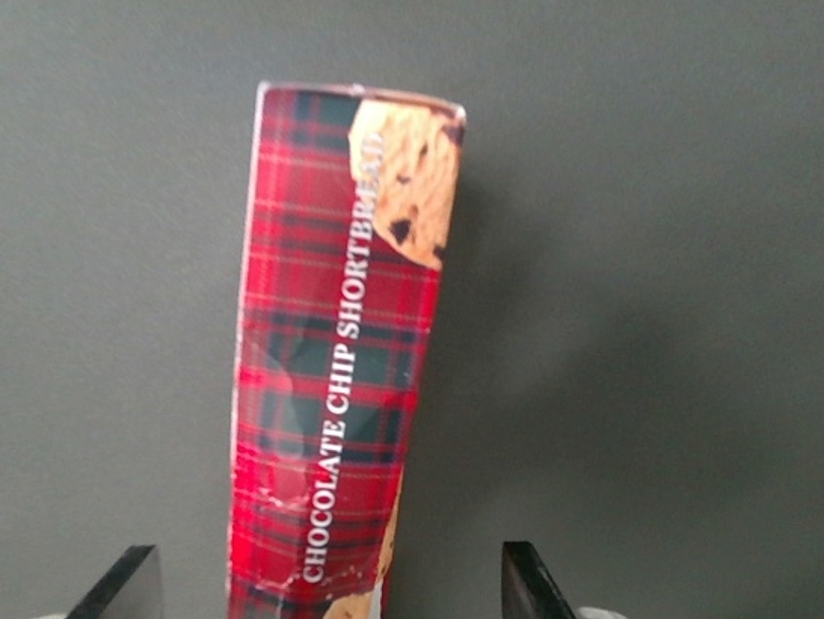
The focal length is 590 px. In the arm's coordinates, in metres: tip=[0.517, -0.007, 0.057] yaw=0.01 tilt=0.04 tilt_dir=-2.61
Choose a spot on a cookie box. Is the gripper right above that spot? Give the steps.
Cookie box: at (353, 162)
Going straight down, the gripper lands at: (326, 545)
Gap right in the image ≈ 0.011 m
Gap up in the image ≈ 0.098 m
Image right, in the arm's axes = (cos(yaw), sin(yaw)) = (cos(0.01), sin(0.01)) = (1.000, 0.010)
Image up, in the arm's axes = (-sin(yaw), cos(yaw)) = (-0.010, 1.000)
Move = gap right · image right + gap up · image up = 0.011 · (1.000, 0.010) + 0.098 · (-0.010, 1.000) = (0.010, 0.098) m
New position = tip + move = (0.517, -0.007) + (0.010, 0.098) = (0.527, 0.091) m
Distance to move = √(0.010² + 0.098²) = 0.099 m
Lined up (within 0.02 m)? 0.099 ≥ 0.02, so no
